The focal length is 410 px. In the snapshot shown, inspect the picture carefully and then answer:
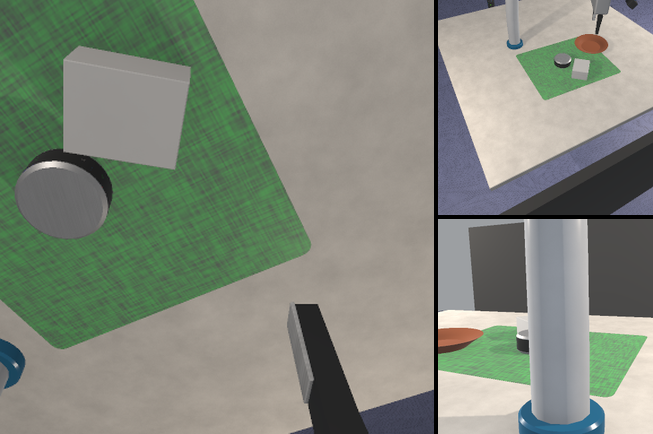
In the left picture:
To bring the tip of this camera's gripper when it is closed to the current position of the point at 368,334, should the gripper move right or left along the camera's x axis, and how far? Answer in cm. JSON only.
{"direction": "right", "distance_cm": 21.9}

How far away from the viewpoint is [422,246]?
1.524ft

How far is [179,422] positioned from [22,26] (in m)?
0.576

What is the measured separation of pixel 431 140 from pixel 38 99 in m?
0.359

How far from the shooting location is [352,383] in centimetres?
60.0

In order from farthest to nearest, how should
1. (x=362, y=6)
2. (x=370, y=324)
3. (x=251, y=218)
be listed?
(x=370, y=324), (x=251, y=218), (x=362, y=6)

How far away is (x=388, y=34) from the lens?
340 mm

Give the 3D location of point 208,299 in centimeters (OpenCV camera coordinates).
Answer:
(-1.0, 10.0, 49.8)

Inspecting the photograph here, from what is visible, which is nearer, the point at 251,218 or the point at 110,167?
the point at 110,167

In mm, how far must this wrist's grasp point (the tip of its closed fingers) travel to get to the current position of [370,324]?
474

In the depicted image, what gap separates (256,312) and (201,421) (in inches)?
9.76

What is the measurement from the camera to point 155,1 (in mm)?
318

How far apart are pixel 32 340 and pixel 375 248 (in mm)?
438

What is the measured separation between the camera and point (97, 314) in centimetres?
50.5

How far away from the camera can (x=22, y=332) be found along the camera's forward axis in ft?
1.700

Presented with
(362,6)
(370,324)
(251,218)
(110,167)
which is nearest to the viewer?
(362,6)

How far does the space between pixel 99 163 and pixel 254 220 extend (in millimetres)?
167

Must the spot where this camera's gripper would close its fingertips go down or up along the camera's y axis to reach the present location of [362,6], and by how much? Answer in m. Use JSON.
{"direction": "up", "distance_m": 0.195}

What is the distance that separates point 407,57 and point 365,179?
0.379 ft

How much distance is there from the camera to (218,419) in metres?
0.641

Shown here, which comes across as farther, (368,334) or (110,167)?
(368,334)

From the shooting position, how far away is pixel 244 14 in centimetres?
32.6

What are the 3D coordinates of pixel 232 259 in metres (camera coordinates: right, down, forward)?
(0.017, 0.047, 0.464)

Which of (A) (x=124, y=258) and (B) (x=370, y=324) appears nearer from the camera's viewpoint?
(A) (x=124, y=258)

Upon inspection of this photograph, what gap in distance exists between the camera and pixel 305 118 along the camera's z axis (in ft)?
1.234

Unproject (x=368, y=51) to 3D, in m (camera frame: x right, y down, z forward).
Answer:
(0.126, -0.137, 0.347)

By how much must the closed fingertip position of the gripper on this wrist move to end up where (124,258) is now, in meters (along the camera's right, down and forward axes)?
(-0.080, 0.016, 0.332)
